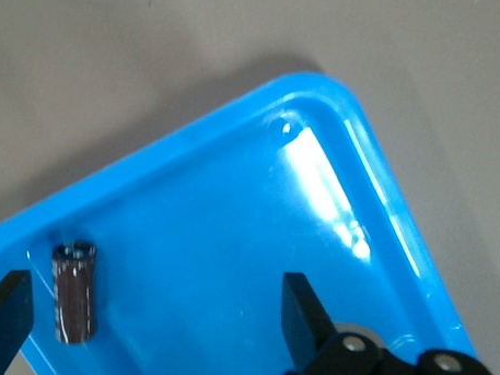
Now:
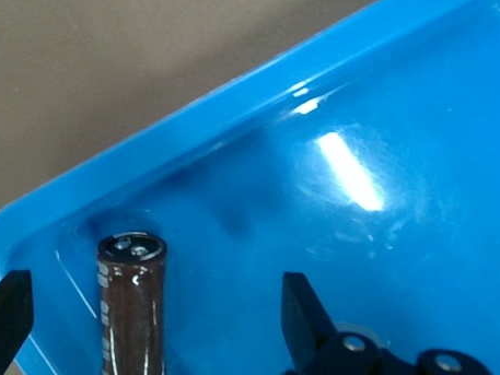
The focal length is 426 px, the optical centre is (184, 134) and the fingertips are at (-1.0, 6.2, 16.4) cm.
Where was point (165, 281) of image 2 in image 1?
[95, 272]
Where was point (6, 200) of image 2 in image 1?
out of view
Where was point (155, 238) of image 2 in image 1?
[90, 245]
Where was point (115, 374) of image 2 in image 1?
[63, 330]
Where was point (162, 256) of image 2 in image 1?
[93, 257]
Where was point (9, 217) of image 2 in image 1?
out of view
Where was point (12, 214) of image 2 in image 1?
out of view
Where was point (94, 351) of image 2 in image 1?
[52, 317]
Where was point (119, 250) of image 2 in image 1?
[66, 254]
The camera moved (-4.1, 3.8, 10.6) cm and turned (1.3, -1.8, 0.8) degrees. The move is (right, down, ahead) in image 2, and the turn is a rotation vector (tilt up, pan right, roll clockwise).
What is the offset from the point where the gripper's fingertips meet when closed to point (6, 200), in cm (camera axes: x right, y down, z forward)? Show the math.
In image 1: out of view, so can't triangulate
Estimated depth ≈ 19.3 cm
Right of the camera = (x - centre x) · depth / focal length = (6 - 184) · 19.3 / 426 = -8.1 cm
Down from the camera = (y - centre y) · depth / focal length = (200 - 134) · 19.3 / 426 = 3.0 cm
From the fingertips = (right, down, depth) - fingertips = (-8.1, 3.0, 19.3) - (-1.0, 6.2, 16.4) = (-7.1, -3.2, 2.9) cm
Between the fingers? no
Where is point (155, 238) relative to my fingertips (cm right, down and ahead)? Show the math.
In image 1: (90, 245)
Lens distortion: small
Without the rotation = (90, 245) rotated by (-1.3, 1.8, -0.8) degrees = (105, 256)
Parallax in x = 105 - 155 = -50 px
Pixels from centre = 105 - 184 = -79 px
Depth = (focal length · move right - pixels from centre · move ahead) / parallax = (426 · (-4.1) - (-79) · 10.6) / (-50) = (-1746.6 - (-837.4)) / (-50) = -909.2 / (-50) = 18.2 cm
Right of the camera = (x - centre x) · depth / focal length = (155 - 184) · 18.2 / 426 = -1.2 cm
Down from the camera = (y - centre y) · depth / focal length = (238 - 134) · 18.2 / 426 = 4.4 cm
From the fingertips = (right, down, depth) - fingertips = (-1.2, 4.4, 18.2) - (-1.0, 6.2, 16.4) = (-0.2, -1.8, 1.8) cm
Between the fingers? no
